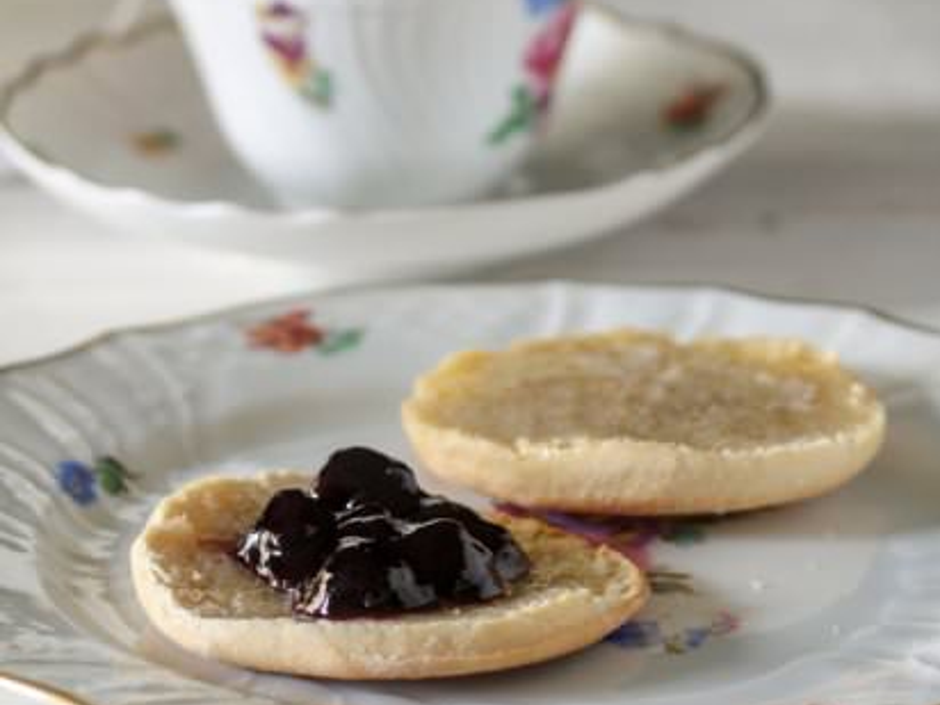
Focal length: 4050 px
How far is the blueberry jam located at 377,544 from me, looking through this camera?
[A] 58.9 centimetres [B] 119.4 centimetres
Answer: A
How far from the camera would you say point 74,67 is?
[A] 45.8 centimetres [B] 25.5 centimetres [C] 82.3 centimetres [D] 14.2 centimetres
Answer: C
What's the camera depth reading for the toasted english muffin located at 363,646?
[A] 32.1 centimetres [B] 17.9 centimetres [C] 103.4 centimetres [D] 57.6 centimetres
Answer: D
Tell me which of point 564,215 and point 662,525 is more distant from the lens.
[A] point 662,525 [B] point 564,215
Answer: B
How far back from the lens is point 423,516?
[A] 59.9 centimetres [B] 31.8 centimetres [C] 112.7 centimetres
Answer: A
